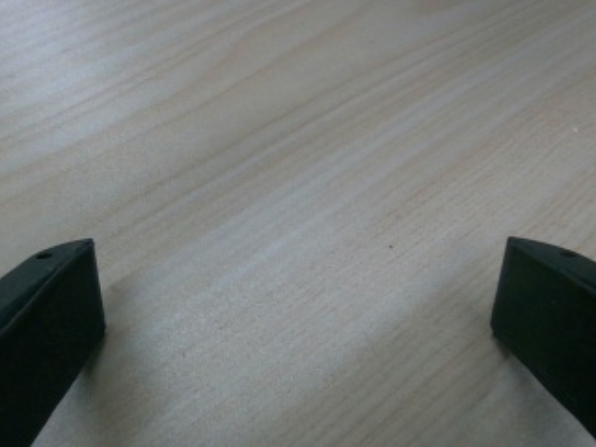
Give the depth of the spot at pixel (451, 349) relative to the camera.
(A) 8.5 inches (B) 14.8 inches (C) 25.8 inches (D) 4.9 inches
(D)
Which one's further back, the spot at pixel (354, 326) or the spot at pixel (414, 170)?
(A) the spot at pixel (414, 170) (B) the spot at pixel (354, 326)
(A)
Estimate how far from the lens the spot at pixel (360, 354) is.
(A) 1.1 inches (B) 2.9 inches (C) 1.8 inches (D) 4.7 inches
(D)
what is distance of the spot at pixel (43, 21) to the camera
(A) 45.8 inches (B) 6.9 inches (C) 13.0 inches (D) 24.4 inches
(B)
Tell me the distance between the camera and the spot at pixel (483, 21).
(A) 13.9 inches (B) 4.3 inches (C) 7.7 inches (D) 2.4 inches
(C)
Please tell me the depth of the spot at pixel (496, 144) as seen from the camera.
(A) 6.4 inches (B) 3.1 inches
(A)
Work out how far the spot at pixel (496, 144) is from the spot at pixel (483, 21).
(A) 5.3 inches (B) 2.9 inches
(B)
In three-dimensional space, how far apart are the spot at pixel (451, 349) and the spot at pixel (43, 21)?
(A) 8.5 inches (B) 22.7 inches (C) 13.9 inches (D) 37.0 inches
(A)
